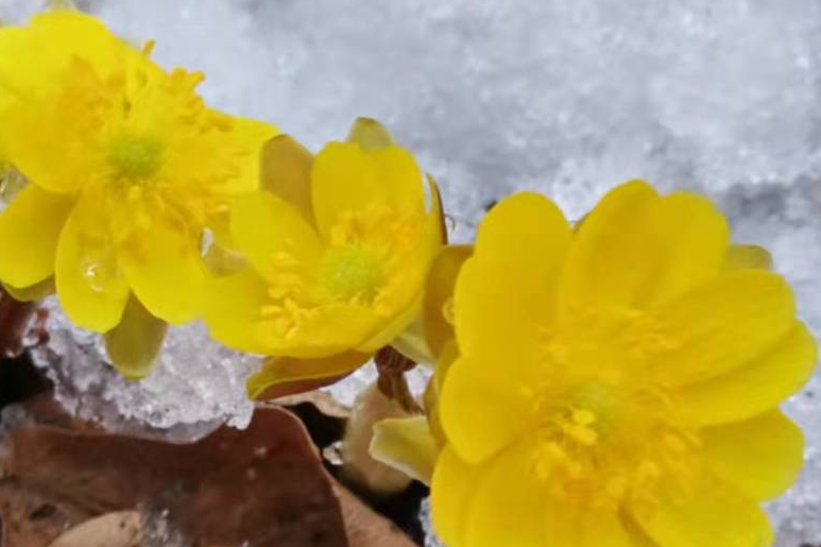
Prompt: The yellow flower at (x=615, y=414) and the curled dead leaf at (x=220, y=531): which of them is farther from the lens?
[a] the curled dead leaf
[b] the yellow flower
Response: [a]

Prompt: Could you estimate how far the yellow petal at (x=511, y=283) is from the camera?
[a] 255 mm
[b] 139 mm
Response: [b]

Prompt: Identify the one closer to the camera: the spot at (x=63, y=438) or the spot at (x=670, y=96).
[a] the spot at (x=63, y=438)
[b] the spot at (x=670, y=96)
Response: [a]

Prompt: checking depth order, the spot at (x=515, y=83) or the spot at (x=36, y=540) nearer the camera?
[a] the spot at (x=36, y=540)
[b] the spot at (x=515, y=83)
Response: [a]

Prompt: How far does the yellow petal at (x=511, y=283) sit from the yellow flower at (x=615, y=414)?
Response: 15 mm

